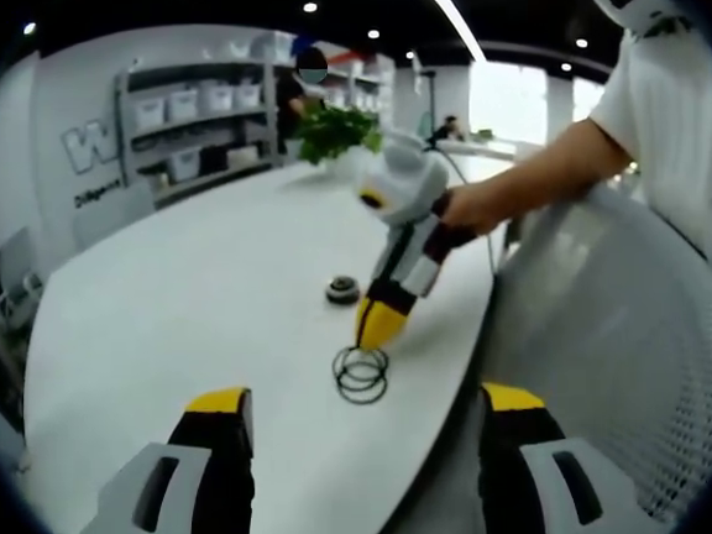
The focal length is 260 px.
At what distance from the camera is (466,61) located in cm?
366.2

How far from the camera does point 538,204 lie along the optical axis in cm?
24.4

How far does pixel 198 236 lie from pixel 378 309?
0.533 m

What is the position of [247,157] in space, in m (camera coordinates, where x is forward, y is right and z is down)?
(2.382, -1.112, -1.124)

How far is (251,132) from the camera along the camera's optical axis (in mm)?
2642

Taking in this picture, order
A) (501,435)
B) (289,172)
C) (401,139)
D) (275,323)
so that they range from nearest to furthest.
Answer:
(501,435), (401,139), (275,323), (289,172)

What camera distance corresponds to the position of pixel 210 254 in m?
0.466

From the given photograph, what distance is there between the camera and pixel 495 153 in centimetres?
261.4

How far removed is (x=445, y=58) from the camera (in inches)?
152.10

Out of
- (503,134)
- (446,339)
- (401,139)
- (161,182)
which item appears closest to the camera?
(401,139)

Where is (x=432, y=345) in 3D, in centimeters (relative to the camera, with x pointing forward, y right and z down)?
(25.5, 7.8, 8.1)

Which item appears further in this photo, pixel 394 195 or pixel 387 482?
pixel 394 195

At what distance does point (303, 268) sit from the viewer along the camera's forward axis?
1.307 feet

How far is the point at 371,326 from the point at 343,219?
39.3 cm

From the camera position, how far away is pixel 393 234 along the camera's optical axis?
0.894ft

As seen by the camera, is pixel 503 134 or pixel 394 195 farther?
pixel 503 134

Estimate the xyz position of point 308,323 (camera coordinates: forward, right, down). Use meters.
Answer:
(0.293, -0.054, 0.064)

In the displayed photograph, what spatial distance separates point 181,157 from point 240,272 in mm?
2195

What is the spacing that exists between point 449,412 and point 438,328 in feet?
0.336

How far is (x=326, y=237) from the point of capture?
49.4cm

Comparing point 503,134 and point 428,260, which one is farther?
point 503,134

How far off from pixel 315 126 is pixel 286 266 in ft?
2.054

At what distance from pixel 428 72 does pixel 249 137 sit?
82.05 inches
